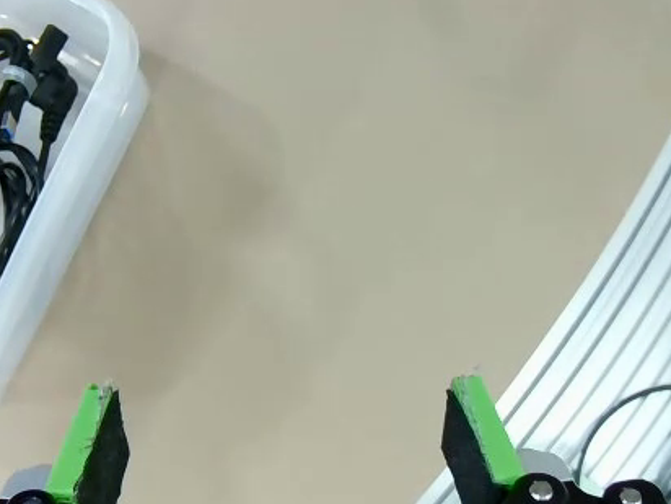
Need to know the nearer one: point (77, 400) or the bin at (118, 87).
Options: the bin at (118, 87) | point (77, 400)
the bin at (118, 87)
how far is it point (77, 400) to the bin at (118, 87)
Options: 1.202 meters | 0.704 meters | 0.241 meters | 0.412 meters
0.241 meters
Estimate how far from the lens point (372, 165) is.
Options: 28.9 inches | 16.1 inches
16.1 inches
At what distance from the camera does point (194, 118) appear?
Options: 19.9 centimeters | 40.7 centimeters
40.7 centimeters
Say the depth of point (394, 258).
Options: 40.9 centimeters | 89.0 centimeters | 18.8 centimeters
40.9 centimeters
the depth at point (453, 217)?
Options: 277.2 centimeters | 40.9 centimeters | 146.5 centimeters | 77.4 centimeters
40.9 centimeters
